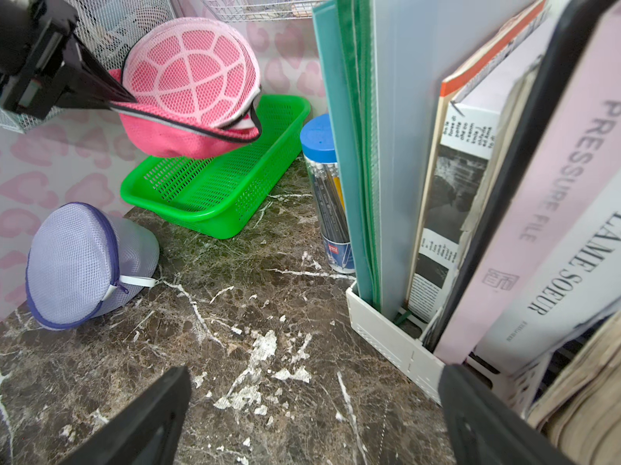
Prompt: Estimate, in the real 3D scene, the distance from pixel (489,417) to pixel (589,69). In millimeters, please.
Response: roughly 89 mm

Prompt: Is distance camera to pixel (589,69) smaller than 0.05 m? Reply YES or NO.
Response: NO.

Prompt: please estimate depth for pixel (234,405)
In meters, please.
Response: Approximately 0.313 m.

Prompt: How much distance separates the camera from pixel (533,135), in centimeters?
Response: 8.6 cm or so.

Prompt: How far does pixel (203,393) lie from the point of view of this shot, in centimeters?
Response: Close to 32.7 cm.

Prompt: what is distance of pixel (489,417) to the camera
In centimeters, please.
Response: Its depth is about 7.1 cm.

